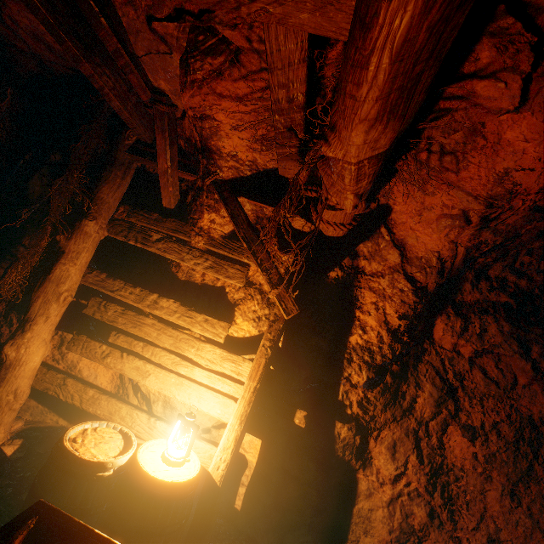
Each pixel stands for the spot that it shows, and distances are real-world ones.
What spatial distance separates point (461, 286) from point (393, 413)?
5.69 ft

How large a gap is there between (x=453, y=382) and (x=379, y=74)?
3.49 meters

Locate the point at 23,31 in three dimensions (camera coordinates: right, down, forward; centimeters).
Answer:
(-252, -244, 275)

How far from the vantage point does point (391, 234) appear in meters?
3.09

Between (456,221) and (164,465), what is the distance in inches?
138

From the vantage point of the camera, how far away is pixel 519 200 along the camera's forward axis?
89.5 inches

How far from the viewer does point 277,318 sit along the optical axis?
9.72ft

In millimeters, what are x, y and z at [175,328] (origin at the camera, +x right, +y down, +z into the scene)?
(-1177, 690, 3318)

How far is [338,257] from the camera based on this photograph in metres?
3.12

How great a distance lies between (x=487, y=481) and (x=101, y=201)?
18.4 ft

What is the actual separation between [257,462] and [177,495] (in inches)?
60.1

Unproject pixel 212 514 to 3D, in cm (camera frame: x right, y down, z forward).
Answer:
(-59, 240, 270)

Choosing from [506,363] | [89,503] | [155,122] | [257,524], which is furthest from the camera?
[257,524]

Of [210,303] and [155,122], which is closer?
[155,122]

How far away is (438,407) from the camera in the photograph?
3.25m

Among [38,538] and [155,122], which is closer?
[38,538]

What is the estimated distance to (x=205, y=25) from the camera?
6.50 ft

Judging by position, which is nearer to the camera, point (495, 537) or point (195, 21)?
point (195, 21)

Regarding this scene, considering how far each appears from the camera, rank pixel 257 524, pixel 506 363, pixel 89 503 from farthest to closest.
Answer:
pixel 257 524 > pixel 506 363 > pixel 89 503

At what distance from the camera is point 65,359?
3.85m

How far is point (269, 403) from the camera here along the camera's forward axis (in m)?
3.09

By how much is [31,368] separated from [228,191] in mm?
3074

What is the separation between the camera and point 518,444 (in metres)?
3.02
